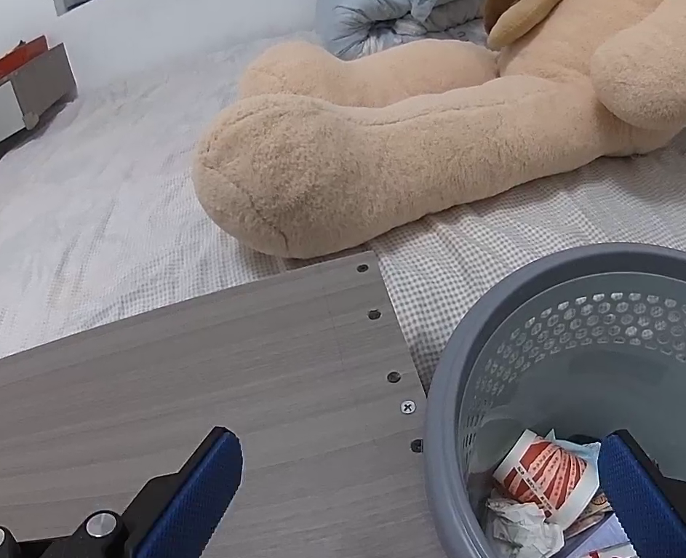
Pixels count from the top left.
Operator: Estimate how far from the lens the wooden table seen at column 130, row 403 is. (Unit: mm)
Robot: 271 mm
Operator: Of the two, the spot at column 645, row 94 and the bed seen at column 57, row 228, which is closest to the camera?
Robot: the spot at column 645, row 94
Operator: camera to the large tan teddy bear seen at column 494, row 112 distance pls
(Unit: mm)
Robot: 478 mm
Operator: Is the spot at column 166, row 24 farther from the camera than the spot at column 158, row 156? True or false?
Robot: true
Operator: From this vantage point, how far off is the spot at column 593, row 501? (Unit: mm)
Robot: 316 mm
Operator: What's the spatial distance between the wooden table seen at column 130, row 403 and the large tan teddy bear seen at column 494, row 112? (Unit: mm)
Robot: 471 mm
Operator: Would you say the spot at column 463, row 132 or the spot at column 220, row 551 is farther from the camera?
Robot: the spot at column 463, row 132
